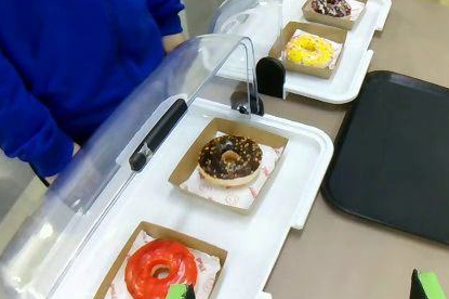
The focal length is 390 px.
Query: From one position equally far from both, which of the black tray near [411, 163] or the yellow donut near [306, 49] would still fit entirely in the frame at a tighter zoom?
Result: the yellow donut
Query: If image x increased to the left instead, would the x of the red donut near [167, 255] minus the x of the yellow donut near [306, 49] be negative or positive?
Result: positive
Query: Sweeping a sheet leftward across the whole view, which ends up covered first: the red donut near [167, 255] or the yellow donut near [306, 49]?
Result: the yellow donut
Query: Swinging the camera to the left, is the black tray near [411, 163] lost from view earlier or later than the middle of the current shot?
Result: earlier
